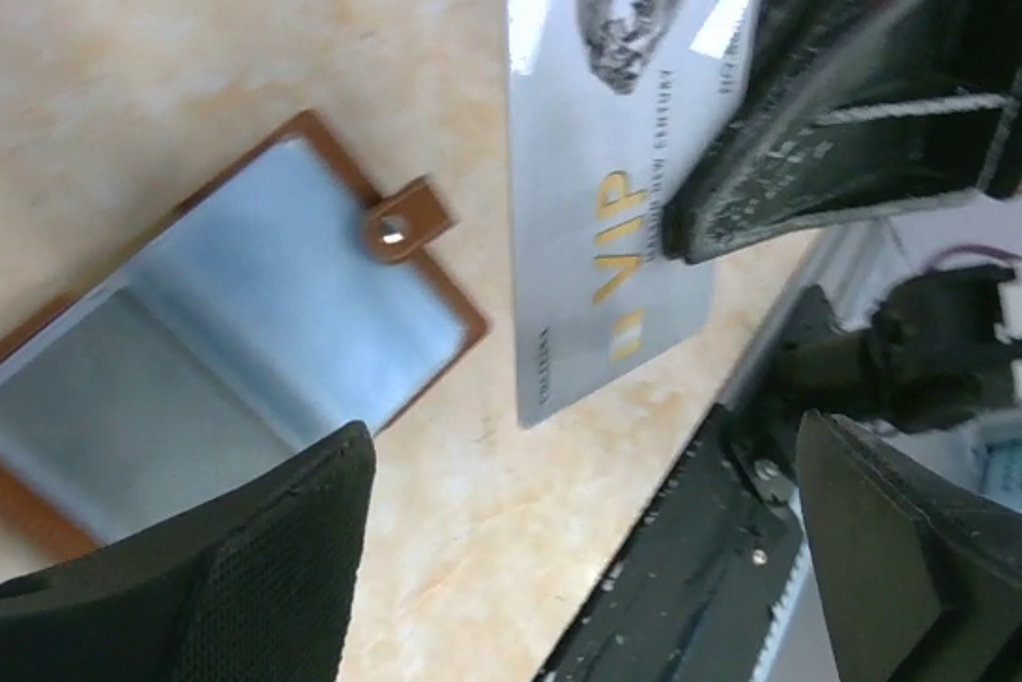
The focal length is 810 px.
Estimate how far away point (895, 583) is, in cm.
10.1
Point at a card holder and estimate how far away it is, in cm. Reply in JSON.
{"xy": [272, 321], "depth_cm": 27.1}
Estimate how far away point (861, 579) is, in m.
0.11
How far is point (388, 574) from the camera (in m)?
0.30
